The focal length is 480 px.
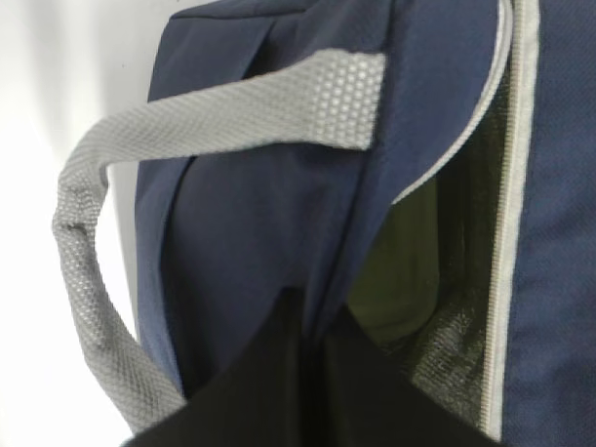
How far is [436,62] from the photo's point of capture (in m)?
0.082

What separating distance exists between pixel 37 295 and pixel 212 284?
0.702 ft

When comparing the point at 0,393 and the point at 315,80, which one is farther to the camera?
the point at 0,393

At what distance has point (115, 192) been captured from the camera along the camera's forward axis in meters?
0.285

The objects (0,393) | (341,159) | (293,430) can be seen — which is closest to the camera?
(293,430)

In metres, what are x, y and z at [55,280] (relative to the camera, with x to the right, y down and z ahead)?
(-0.144, 0.034, 0.290)

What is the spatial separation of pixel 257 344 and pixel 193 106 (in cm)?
4.9

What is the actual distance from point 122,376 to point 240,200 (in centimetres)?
5.0

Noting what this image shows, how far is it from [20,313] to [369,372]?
0.891 feet

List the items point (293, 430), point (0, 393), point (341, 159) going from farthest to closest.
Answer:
point (0, 393) → point (341, 159) → point (293, 430)

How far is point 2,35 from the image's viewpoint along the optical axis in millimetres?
261

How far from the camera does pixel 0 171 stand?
0.272m

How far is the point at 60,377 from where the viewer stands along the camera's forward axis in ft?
0.983

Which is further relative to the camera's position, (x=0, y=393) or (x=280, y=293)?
(x=0, y=393)

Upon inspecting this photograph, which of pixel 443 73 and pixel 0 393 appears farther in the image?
pixel 0 393

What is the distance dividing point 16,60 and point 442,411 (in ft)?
0.944

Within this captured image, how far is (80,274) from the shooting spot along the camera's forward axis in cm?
11.4

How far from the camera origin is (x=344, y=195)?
8.9 centimetres

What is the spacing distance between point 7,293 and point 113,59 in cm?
14.9

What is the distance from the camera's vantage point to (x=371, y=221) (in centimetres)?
8.9

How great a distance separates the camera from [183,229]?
0.125 meters

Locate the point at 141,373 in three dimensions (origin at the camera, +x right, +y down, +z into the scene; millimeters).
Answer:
(-38, 36, 119)

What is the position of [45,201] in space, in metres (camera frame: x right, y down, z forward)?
(-0.146, -0.013, 0.281)
